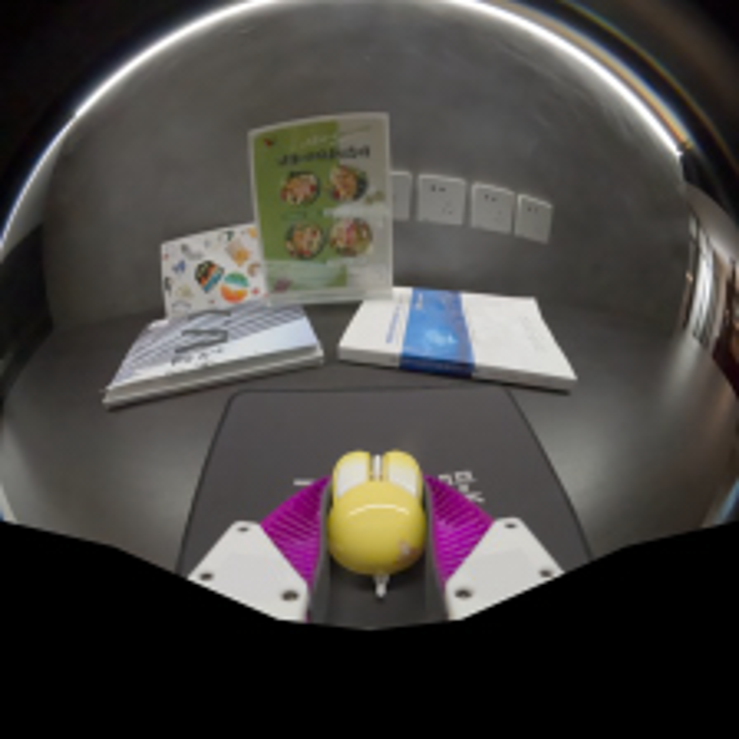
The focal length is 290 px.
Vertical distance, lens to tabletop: 19.0cm.
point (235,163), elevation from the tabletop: 27.2cm.
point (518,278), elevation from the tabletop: 5.4cm.
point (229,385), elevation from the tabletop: 0.0cm.
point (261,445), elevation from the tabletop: 0.0cm.
